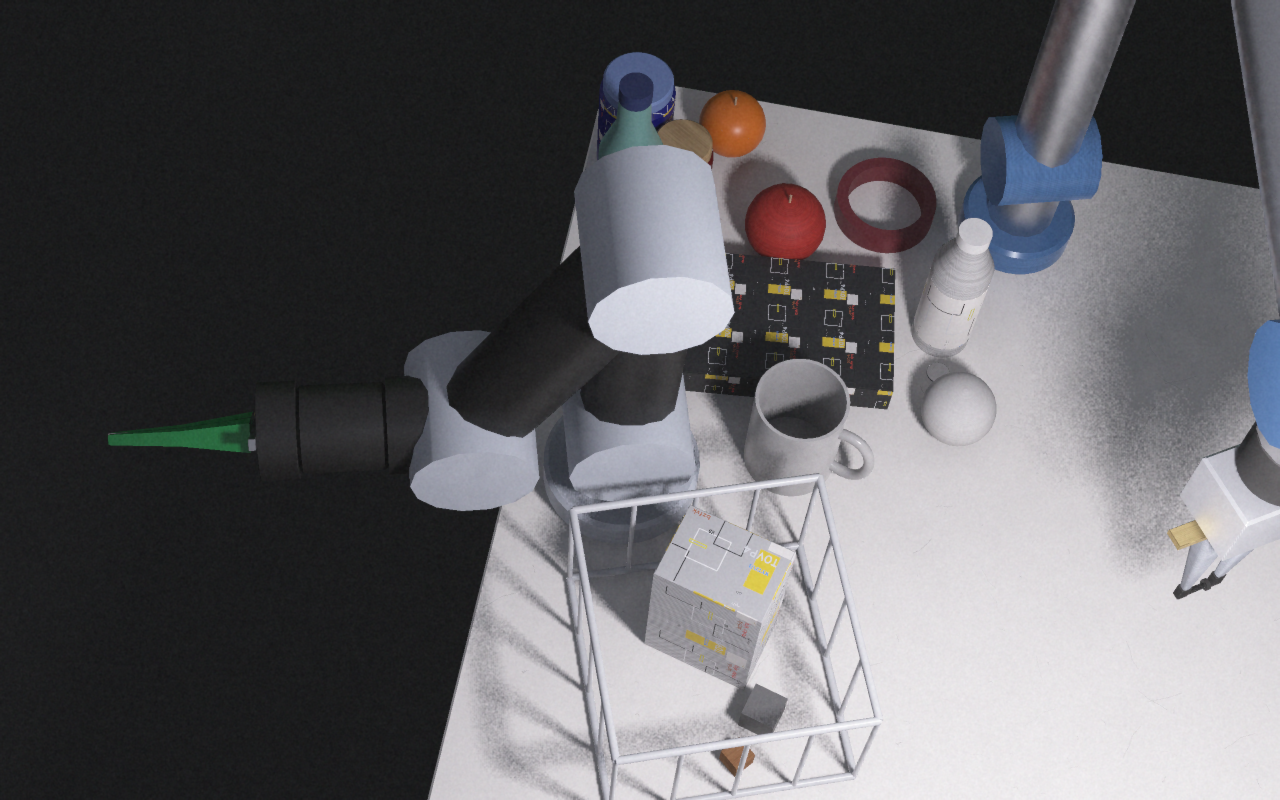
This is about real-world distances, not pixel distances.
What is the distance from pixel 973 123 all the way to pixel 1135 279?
109.4 centimetres

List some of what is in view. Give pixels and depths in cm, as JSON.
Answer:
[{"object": "coin", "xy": [936, 371], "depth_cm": 178.8}, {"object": "bottle", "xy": [954, 291], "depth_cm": 170.0}]

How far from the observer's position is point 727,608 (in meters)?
1.501

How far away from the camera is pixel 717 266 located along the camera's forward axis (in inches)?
53.57

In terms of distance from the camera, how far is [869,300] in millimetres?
1785

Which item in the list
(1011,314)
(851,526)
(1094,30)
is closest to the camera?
(1094,30)

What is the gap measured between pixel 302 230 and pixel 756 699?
139.1 cm

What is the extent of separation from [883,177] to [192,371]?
1.148m

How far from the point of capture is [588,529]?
167.1 centimetres

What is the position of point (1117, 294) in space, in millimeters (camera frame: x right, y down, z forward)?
(464, -103, 1843)

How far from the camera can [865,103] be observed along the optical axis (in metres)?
2.912

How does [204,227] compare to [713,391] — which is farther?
[204,227]

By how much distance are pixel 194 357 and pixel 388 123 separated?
48.1 cm

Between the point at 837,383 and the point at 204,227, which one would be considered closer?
the point at 837,383

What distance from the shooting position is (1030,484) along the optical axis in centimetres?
173.6

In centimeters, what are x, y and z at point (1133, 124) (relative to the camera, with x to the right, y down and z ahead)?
(76.0, -42.4, 291.7)

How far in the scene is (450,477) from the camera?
156.0 centimetres

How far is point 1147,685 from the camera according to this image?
5.396ft
